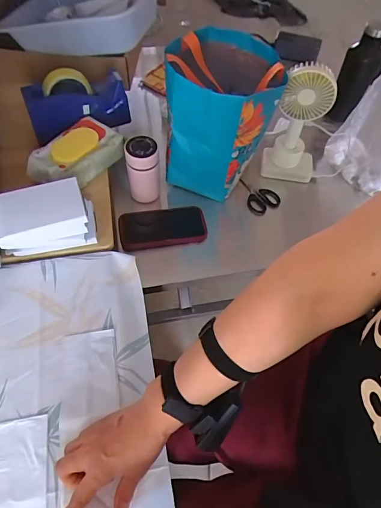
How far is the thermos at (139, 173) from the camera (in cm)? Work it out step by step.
Edge pixels: (139, 135), (148, 203)
Physical span across the line of sight: about 13.8 cm
Span in pixels = sqrt((148 - 139)^2 + (203 - 135)^2) = 69 px
Focal length: about 360 px
Depth = focal length * physical span / span in pixels = 360 * 13.8 / 69 = 72.0 cm
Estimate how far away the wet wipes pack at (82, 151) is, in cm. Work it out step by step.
Edge pixels: (37, 183), (115, 131)
Physical span across the line of sight: about 18.4 cm
Span in pixels = sqrt((115 - 37)^2 + (183 - 131)^2) = 94 px
Depth = focal length * physical span / span in pixels = 360 * 18.4 / 94 = 70.5 cm
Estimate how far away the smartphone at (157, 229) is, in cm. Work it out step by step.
Edge pixels: (119, 234), (206, 223)
Physical span across the line of sight: about 17.5 cm
Span in pixels = sqrt((206 - 119)^2 + (234 - 223)^2) = 88 px
Depth = focal length * physical span / span in pixels = 360 * 17.5 / 88 = 71.6 cm
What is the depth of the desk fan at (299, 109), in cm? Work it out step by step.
Edge pixels: (317, 63), (281, 180)
Physical span across the line of sight: about 25.1 cm
Span in pixels = sqrt((317 - 281)^2 + (180 - 63)^2) = 122 px
Depth = focal length * physical span / span in pixels = 360 * 25.1 / 122 = 74.1 cm
